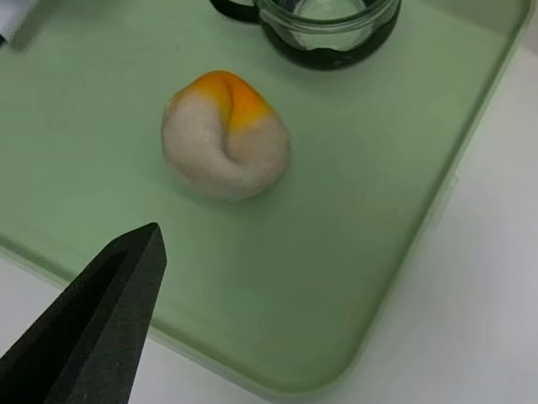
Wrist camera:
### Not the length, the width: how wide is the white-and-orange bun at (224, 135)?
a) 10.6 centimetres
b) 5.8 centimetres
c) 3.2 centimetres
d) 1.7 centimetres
b) 5.8 centimetres

